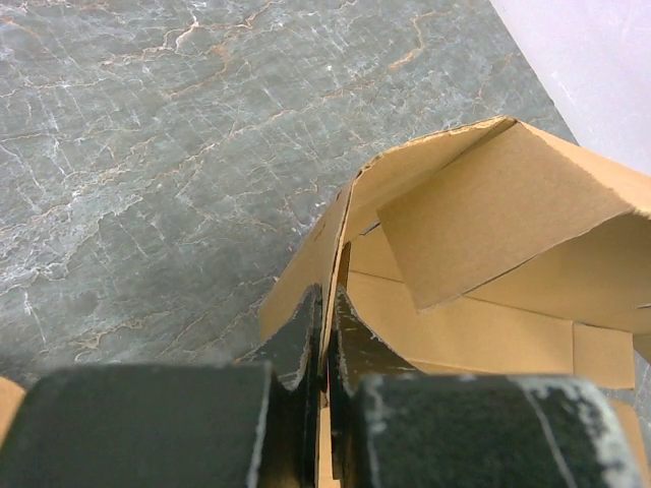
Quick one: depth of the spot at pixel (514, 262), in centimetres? approximately 12.1 cm
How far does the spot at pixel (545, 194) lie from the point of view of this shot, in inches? approximately 4.7 in
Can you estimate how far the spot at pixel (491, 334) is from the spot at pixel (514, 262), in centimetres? approximately 18.7 cm
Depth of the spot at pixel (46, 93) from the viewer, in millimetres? approximately 249 mm
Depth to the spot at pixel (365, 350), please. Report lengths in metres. approximately 0.088 m
